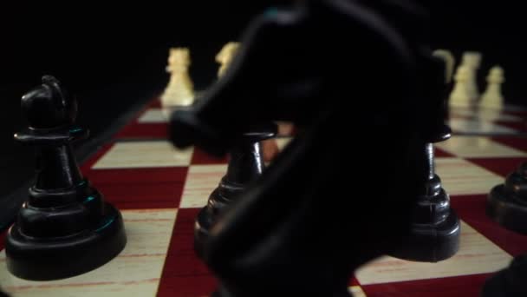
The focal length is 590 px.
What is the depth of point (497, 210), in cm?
8.7
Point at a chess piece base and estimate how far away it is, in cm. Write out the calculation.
Location: (65, 250)
Endpoints: (7, 264), (126, 236)
Size in the image = sqrt((126 - 7)^2 + (264 - 236)^2) = 122 px
Real size: about 1.5 cm
Distance from the camera = focal length * real size / size in the image = 590 * 1.5 / 122 = 7.3 cm
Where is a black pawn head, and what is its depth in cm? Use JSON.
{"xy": [49, 105], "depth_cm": 7.2}
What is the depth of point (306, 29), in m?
0.05
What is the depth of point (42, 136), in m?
0.07
